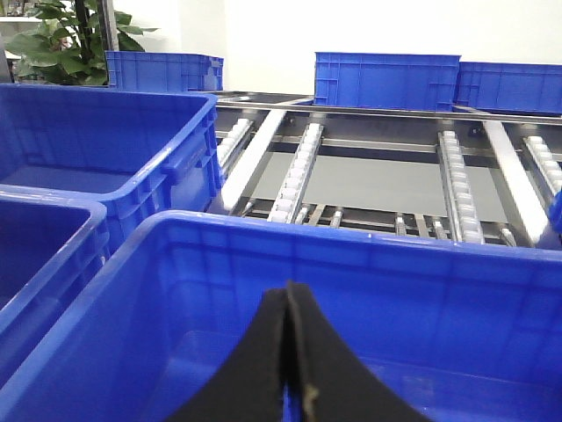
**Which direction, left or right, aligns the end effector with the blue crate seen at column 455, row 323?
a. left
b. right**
b. right

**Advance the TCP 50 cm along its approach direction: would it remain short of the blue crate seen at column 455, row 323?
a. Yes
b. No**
b. No

